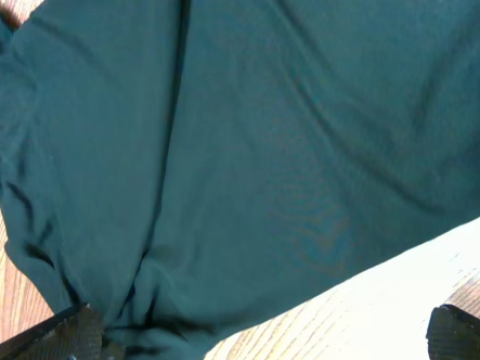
(1) Estimate the left/right move needed to align the gripper with the black fabric seen at column 231, row 145. Round it.
Solution: Roughly 0.03 metres left for the black fabric seen at column 231, row 145.
(2) What's the along-axis gap between the gripper tips and the black fabric seen at column 231, row 145? Round it.
Solution: Roughly 0.22 metres.
